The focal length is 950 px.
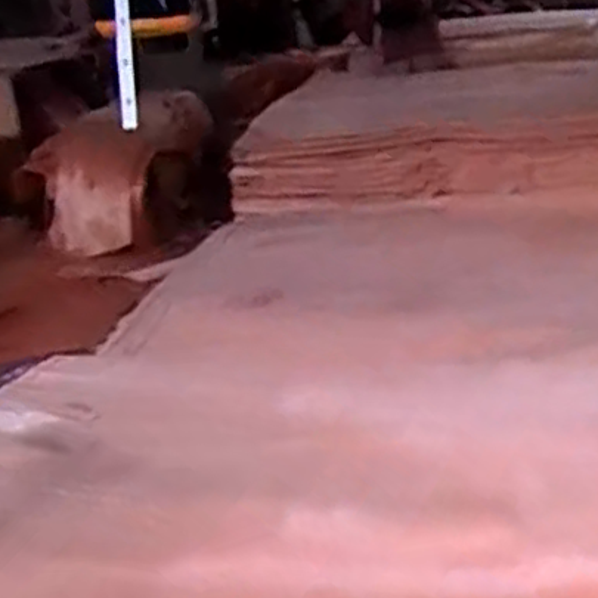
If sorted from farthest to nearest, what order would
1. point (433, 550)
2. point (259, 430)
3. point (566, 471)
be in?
point (259, 430), point (566, 471), point (433, 550)

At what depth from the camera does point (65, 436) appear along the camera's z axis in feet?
4.36

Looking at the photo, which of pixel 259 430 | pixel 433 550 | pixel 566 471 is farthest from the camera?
pixel 259 430

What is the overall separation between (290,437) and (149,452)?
19.0 cm

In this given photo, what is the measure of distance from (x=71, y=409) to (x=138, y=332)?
928 millimetres

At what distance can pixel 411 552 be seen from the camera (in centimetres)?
103.6

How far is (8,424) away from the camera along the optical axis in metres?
1.36

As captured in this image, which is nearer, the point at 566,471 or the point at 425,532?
the point at 425,532

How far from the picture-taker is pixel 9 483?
49.86 inches

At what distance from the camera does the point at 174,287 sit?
266.6 cm

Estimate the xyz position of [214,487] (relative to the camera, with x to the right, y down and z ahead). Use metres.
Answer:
(-0.105, 0.235, 1.208)

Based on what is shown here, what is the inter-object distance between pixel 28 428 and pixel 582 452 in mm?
747

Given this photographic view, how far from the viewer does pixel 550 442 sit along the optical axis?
1.26 m

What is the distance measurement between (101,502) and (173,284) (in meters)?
1.49

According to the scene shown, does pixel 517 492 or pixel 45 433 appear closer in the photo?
pixel 517 492

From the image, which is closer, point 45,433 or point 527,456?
point 527,456

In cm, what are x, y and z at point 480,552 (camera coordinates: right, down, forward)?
(19.3, 26.8, 102.8)

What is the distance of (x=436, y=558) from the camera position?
1.02m

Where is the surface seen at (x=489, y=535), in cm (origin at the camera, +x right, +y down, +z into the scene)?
(20.8, 25.7, 105.7)

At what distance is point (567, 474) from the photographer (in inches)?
46.50

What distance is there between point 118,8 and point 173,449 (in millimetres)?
692

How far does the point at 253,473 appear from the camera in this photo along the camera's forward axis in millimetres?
1222

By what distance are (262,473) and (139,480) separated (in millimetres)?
161
